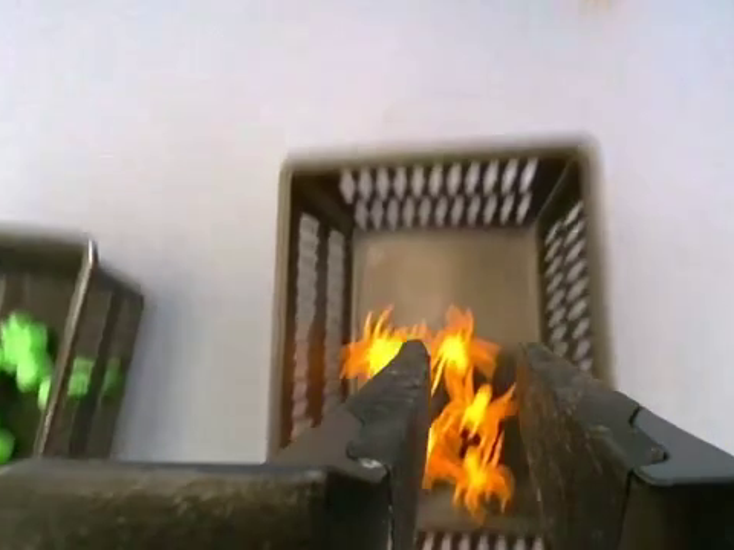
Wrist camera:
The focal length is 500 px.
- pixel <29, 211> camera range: 0.273 meters
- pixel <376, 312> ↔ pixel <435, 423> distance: 0.055 meters
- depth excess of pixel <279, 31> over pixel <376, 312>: 0.038 meters
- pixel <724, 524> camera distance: 0.038 meters
